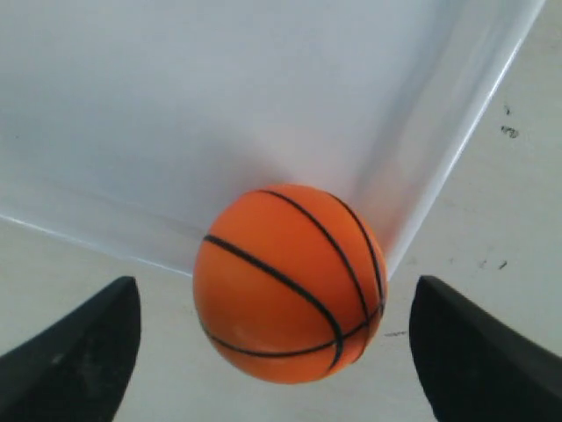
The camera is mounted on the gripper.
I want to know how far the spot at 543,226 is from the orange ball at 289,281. 4.3in.
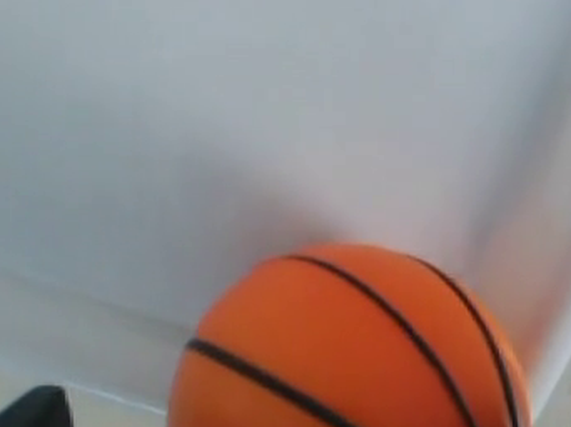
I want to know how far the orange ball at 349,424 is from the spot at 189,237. 2.6in.
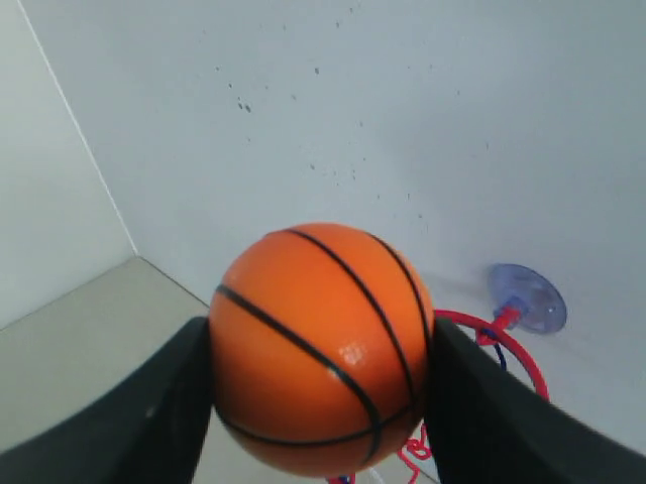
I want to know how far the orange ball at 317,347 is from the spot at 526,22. 6.4in.
